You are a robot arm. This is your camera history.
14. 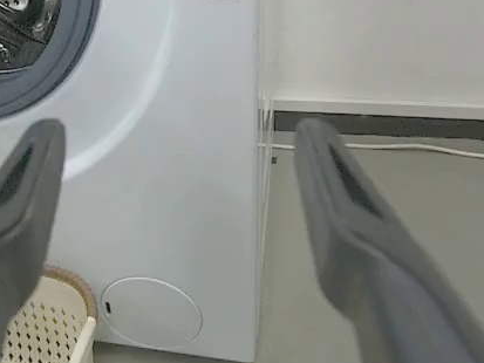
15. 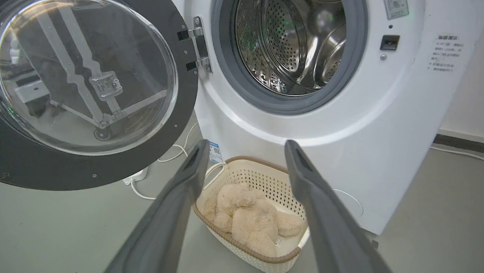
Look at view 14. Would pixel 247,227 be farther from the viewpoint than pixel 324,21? No
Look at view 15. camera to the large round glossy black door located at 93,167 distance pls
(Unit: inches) I'd say 15.3 inches.
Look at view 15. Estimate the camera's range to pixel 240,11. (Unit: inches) Maybe 18.1 inches.
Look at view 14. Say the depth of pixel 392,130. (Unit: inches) I'd estimate 42.6 inches.
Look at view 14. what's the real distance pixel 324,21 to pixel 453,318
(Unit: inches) Just about 37.5 inches.
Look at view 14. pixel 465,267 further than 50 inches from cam No
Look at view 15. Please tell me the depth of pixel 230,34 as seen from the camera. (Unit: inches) Looks like 19.2 inches.
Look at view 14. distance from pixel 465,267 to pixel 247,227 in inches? I'd say 16.4 inches.
